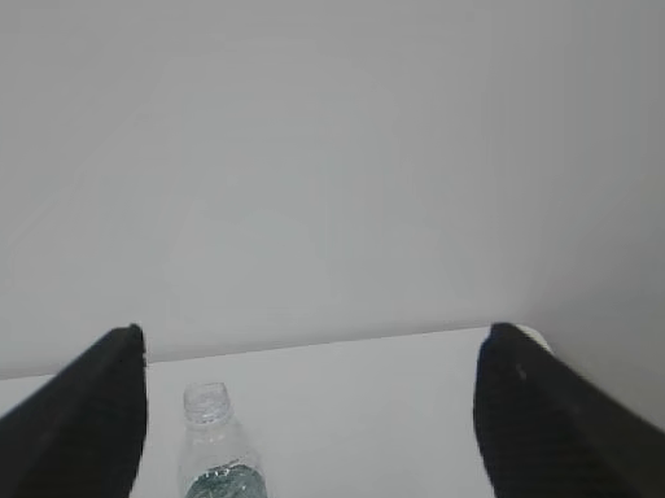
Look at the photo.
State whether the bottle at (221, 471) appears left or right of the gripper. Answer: Confirmed: left.
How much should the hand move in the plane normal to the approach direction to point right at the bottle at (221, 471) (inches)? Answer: Move 2.1in to the left and 10.5in down.
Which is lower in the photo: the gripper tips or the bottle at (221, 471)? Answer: The bottle at (221, 471) is lower in the photo.
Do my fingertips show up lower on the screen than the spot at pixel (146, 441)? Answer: No.
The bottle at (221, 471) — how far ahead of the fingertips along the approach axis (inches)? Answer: Roughly 8.9in.
